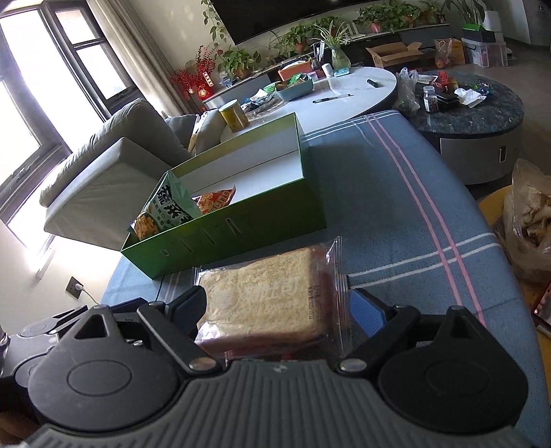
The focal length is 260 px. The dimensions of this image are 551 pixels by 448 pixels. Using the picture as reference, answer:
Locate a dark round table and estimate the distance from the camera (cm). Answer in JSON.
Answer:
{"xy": [475, 110], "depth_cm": 56.9}

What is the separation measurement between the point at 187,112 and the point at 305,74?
1.598 m

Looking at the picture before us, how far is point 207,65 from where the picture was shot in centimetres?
197.1

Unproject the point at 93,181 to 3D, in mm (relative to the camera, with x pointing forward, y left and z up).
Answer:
(532, 482, 123)

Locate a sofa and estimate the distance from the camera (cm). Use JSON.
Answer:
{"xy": [114, 172], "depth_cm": 53.1}

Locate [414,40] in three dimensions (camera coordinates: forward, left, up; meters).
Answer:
(1.645, -1.276, 1.759)

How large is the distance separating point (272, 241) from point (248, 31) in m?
2.440

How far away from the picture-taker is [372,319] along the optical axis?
93 millimetres

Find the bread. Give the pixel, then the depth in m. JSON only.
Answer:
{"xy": [262, 296], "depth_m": 0.182}

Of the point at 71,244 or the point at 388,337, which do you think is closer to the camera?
the point at 388,337

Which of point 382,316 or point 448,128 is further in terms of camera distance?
point 448,128

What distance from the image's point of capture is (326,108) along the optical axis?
76.1cm

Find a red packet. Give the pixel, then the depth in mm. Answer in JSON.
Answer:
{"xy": [215, 200], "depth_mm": 350}

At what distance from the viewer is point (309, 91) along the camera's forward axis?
0.935 meters

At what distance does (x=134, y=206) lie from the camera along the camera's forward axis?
0.678 m

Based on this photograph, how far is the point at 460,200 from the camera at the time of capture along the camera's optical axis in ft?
0.695

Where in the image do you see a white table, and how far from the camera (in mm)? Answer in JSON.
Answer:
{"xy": [344, 93], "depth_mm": 801}

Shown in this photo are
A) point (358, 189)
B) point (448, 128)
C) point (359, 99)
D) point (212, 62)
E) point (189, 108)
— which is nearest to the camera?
point (358, 189)

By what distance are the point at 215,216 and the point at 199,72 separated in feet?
7.751

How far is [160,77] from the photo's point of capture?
190.2 cm

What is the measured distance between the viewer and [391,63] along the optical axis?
5.170ft

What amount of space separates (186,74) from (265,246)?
2432 mm
